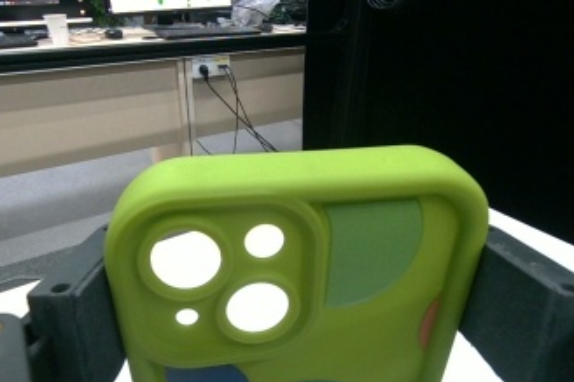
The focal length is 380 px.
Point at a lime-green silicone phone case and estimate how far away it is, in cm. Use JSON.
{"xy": [300, 326], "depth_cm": 8.1}
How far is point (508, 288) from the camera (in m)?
0.07
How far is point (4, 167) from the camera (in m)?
1.39
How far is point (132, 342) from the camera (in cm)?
7.9
